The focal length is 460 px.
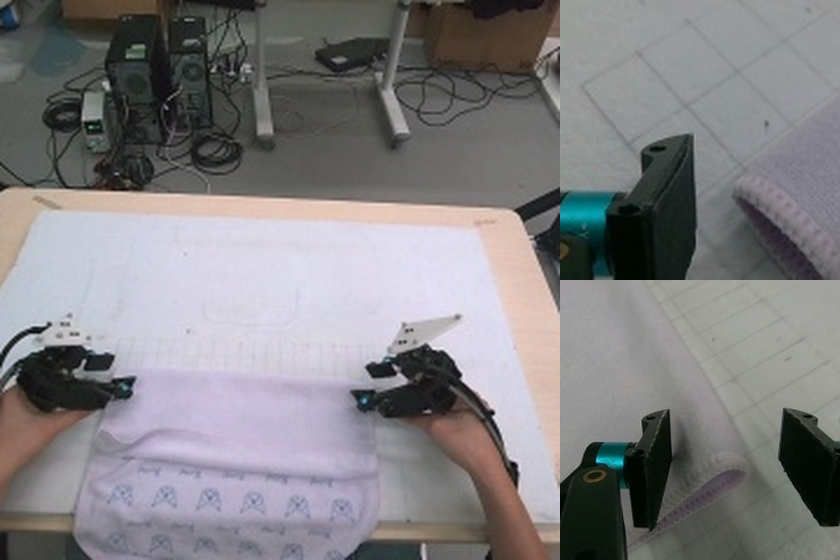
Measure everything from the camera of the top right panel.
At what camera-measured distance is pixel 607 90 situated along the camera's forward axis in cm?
13.5

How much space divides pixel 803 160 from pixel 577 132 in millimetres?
63

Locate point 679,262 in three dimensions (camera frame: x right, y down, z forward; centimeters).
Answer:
(-0.3, 2.2, 8.2)

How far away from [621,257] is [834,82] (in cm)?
9.1

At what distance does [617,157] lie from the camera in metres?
0.125

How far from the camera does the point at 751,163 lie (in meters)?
0.123

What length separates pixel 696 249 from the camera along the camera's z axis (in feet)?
0.370

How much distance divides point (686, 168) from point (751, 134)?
4.3 cm

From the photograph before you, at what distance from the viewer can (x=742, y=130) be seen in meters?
0.129

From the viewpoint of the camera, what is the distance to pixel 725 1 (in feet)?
0.499

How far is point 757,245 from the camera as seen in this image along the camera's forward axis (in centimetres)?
11.0

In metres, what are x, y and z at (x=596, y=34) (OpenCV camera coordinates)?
(-0.031, -0.032, 0.145)

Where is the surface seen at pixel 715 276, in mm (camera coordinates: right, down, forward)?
(4, 33, 110)

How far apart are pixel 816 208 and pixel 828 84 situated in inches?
2.16

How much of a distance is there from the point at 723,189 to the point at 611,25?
0.065 m

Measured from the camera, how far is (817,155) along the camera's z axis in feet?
0.344

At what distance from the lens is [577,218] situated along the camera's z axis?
0.260 ft

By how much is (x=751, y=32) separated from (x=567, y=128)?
0.207ft
